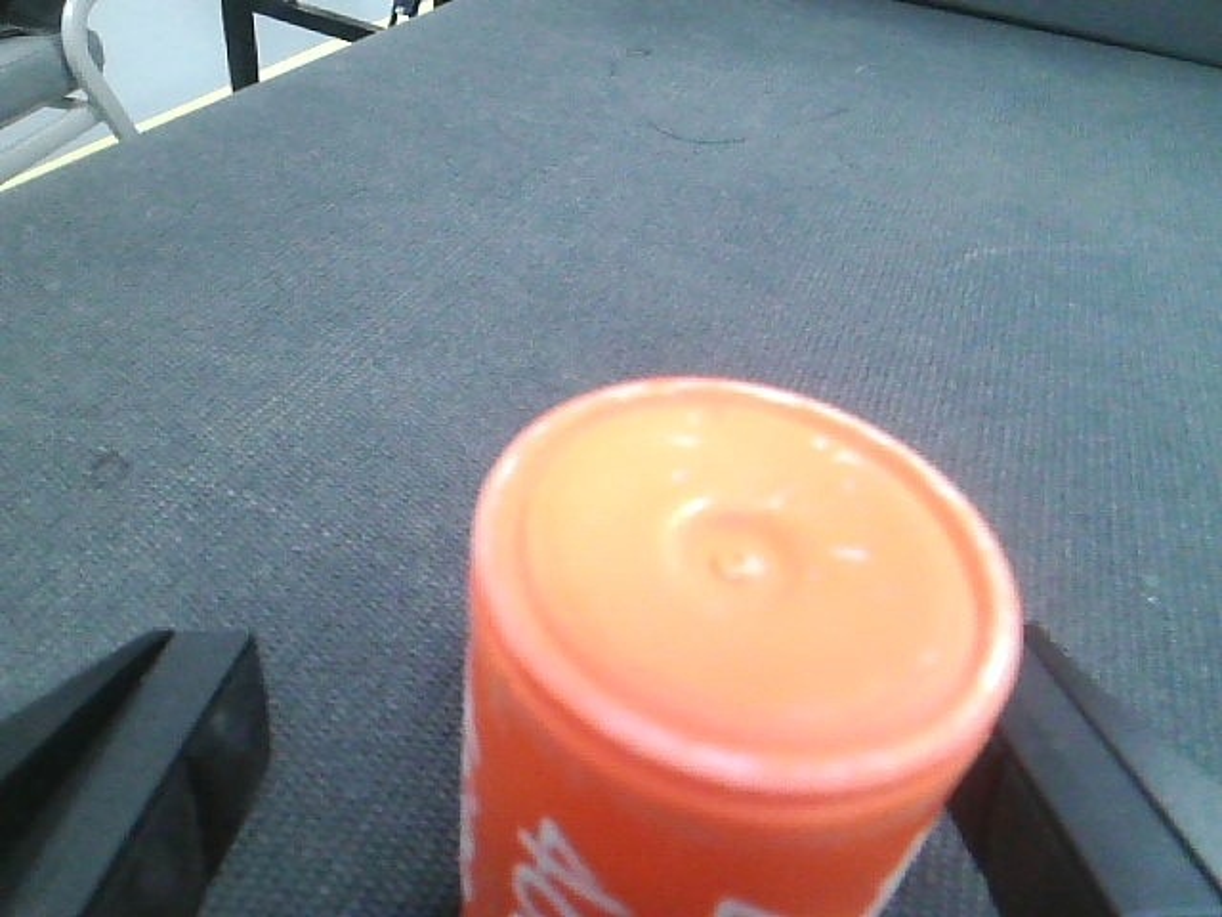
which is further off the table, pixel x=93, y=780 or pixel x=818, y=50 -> pixel x=93, y=780
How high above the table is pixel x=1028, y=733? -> about 5.3 cm
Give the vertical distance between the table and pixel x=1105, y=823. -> about 5.7 cm
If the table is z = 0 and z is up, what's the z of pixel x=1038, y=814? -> about 5.3 cm
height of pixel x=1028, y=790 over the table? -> about 5.2 cm
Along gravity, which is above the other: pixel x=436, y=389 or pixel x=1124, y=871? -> pixel x=1124, y=871
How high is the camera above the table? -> about 12.3 cm
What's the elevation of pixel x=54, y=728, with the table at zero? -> about 4.7 cm
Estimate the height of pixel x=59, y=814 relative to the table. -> about 4.7 cm
